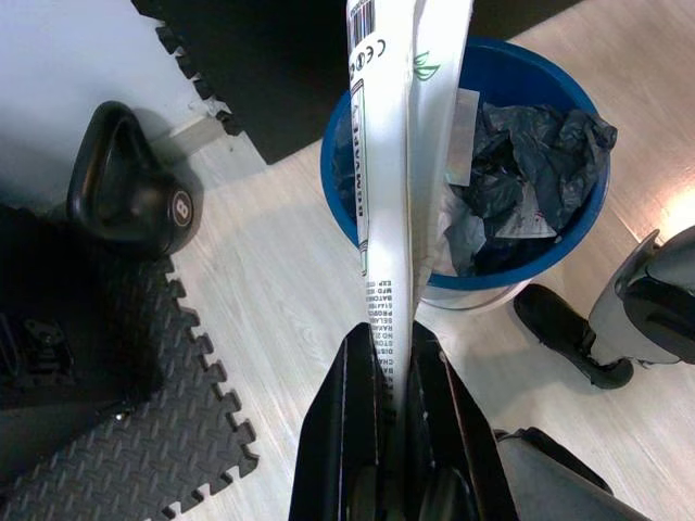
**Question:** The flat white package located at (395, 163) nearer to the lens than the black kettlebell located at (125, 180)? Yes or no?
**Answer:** yes

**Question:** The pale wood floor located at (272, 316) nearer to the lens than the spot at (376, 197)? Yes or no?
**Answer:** no

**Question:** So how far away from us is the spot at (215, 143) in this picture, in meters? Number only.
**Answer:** 0.840

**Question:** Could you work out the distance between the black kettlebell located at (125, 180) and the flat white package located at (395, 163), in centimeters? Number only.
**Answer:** 69.9

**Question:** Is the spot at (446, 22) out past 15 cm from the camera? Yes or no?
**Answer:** no

